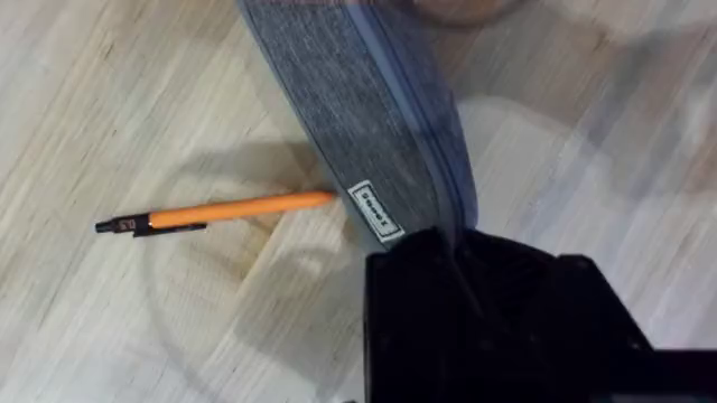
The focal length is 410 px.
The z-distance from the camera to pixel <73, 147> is 255 millimetres.
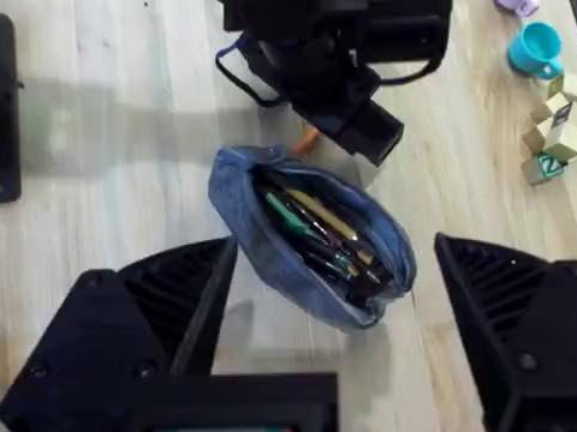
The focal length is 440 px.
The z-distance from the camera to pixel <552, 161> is 487 millimetres.
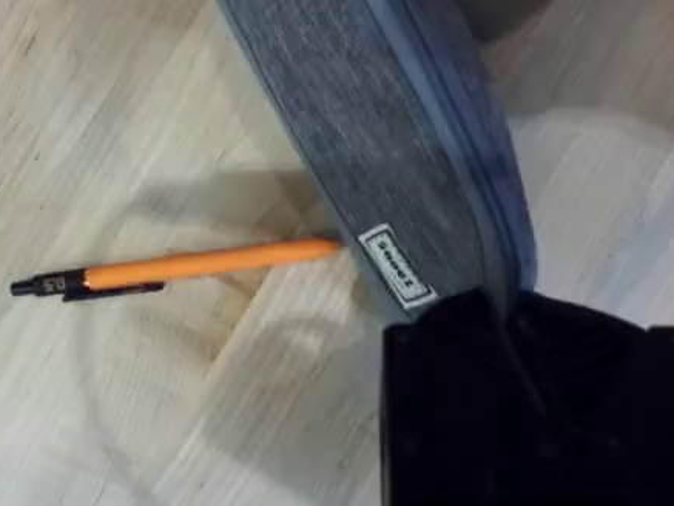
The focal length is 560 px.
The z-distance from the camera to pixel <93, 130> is 265 millimetres.
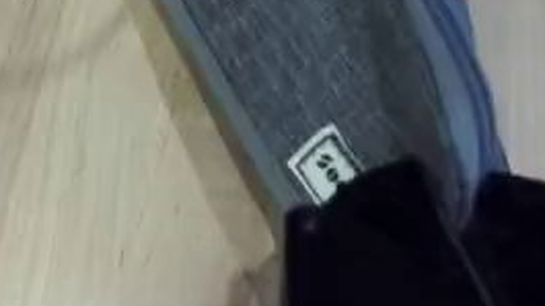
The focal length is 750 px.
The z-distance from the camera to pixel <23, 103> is 283 millimetres.
